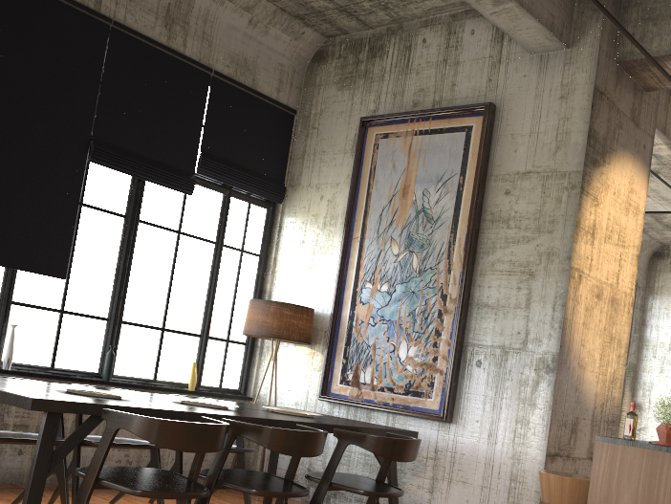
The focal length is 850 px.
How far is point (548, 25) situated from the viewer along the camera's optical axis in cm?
766

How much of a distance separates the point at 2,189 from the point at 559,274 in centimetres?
495

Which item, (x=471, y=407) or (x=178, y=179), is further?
(x=178, y=179)

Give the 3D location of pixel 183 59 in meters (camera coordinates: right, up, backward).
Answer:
(-1.57, 1.97, -8.92)

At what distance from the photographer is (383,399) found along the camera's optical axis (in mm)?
8427

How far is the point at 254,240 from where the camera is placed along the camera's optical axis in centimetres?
983

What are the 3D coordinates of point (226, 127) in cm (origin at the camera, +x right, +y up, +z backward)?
(-119, 135, -938)

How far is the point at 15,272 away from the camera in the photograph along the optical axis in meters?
7.63

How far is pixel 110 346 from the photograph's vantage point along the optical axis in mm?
8256

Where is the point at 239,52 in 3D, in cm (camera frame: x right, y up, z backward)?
(-105, 218, -949)

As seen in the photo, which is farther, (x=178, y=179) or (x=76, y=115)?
(x=178, y=179)

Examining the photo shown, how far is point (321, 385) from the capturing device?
8895 mm

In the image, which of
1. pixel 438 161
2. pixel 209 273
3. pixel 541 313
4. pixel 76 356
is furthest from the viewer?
pixel 209 273

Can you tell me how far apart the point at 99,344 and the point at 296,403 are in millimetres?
2245

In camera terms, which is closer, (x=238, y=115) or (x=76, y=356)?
(x=76, y=356)

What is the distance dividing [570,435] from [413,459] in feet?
6.59

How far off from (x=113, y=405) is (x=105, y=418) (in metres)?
0.22

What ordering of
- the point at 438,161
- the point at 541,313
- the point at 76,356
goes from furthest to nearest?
1. the point at 438,161
2. the point at 76,356
3. the point at 541,313

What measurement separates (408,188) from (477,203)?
0.90 meters

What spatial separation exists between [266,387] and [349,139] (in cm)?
296

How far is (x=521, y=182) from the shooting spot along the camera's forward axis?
8.01 metres

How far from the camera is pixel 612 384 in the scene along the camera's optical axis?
8.25 m

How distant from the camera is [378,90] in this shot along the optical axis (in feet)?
31.0
